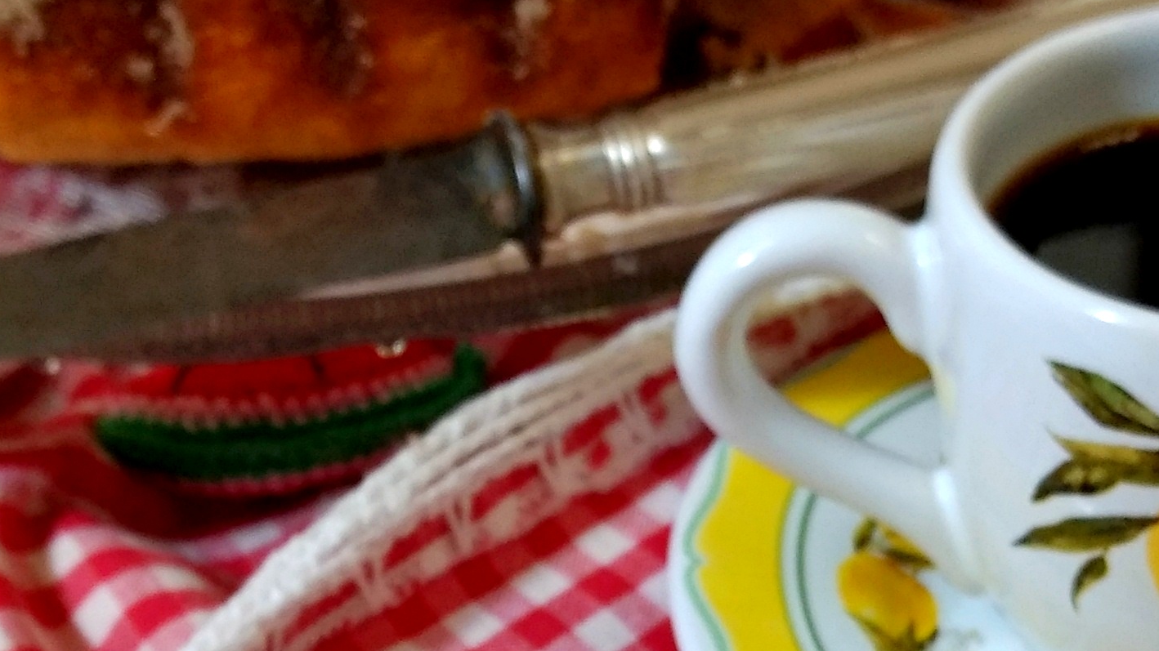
Compute the norm of the vector from the knife handle at (x=891, y=88) to the cup handle at (x=781, y=419). (Unit: centimetres) No need to be exact. Leave out the unit.
=> 5
Length of the cup handle at (x=781, y=419) (longest side)? (Unit: centimetres) No need to be exact. Leave out the unit.
=> 4
I'd like the distance from the camera to the knife handle at (x=891, y=88). (Unit: centimetres) No need to be exact. Leave out the unit.
=> 37
